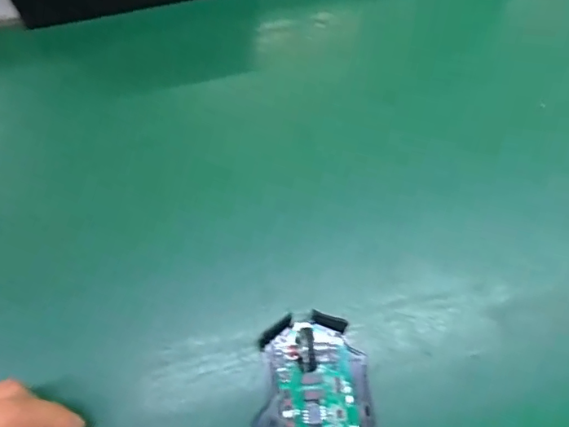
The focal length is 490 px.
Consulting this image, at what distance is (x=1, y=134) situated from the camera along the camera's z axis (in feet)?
1.313

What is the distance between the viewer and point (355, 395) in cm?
30.0

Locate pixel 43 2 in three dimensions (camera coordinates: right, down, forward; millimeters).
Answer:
(-179, -154, 369)

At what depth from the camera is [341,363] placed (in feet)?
0.998

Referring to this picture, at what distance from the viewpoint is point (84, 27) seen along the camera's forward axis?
0.381 m

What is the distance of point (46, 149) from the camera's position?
0.426 m

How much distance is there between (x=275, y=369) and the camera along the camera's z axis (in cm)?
29.9

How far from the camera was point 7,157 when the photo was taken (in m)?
0.409

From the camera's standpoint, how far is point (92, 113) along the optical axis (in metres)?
0.428

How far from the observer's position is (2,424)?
0.237 metres
